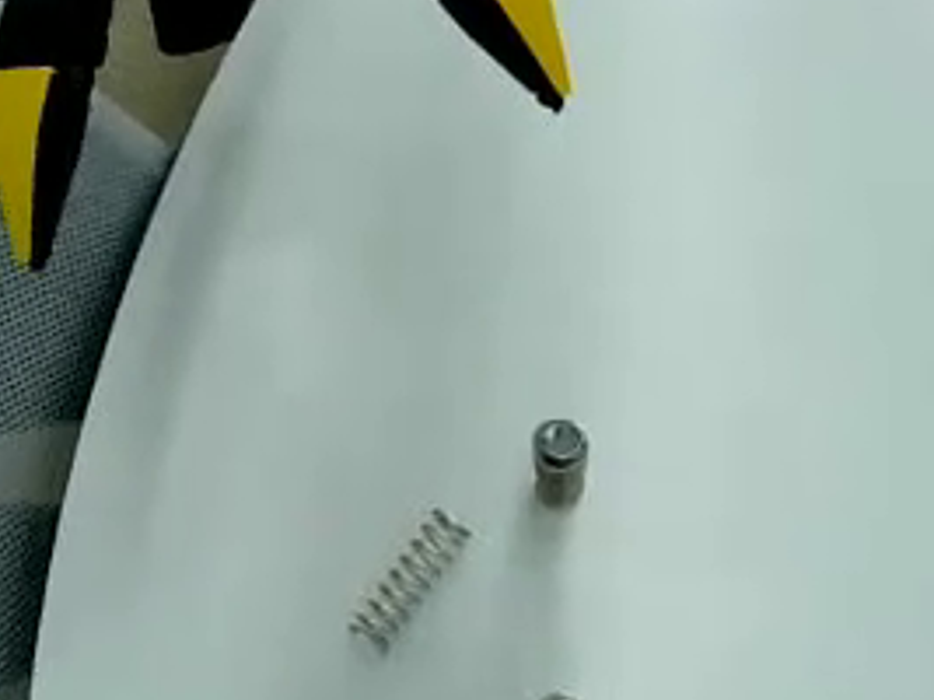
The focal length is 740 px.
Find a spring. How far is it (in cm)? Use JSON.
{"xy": [383, 610], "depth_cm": 24.4}
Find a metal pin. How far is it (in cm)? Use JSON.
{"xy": [561, 449], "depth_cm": 20.0}
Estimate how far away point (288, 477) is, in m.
0.262
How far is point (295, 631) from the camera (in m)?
0.244
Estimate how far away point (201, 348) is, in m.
0.281
